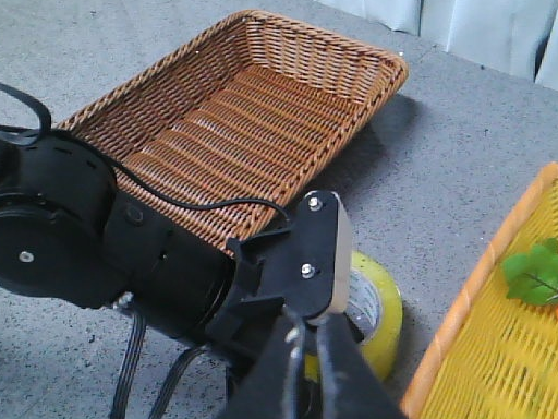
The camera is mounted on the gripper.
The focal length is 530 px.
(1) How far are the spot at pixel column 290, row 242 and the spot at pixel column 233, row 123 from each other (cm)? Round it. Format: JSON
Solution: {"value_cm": 34}
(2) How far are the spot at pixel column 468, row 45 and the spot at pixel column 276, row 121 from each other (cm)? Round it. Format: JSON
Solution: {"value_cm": 26}
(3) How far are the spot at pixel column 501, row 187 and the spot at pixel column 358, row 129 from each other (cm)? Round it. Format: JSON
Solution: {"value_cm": 16}
